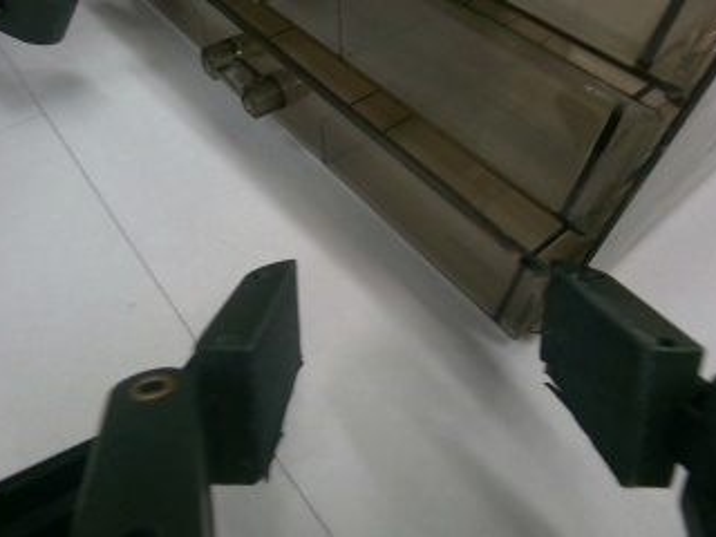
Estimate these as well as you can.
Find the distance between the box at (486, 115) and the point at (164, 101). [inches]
5 inches

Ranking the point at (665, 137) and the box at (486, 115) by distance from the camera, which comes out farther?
The box at (486, 115) is deeper.

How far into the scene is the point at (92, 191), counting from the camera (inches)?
6 inches or so.

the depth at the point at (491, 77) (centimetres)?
It's 9 centimetres away.

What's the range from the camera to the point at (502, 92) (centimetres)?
Approximately 9 centimetres.

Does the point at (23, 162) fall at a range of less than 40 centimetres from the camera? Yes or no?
yes

